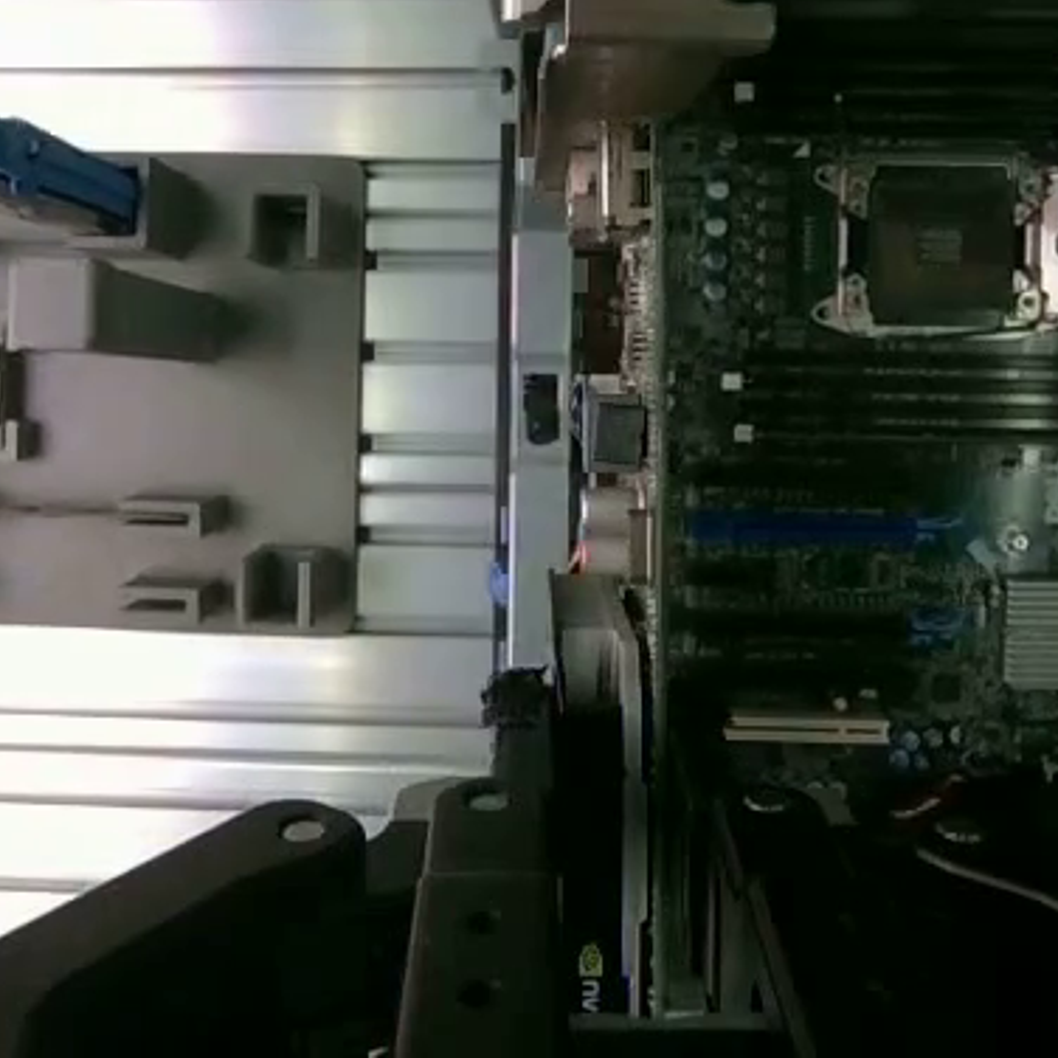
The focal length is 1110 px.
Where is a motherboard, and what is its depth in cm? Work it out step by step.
Pixel: (974, 488)
Edges: (966, 60), (982, 769)
Apparent span = sqrt((982 - 966)^2 + (769 - 60)^2) = 709 px
True span ≈ 29.3 cm
Distance from the camera = focal length * true span / apparent span = 1110 * 29.3 / 709 = 45.9 cm
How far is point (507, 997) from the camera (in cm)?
7.4
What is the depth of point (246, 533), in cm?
48.1
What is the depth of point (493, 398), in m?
0.480
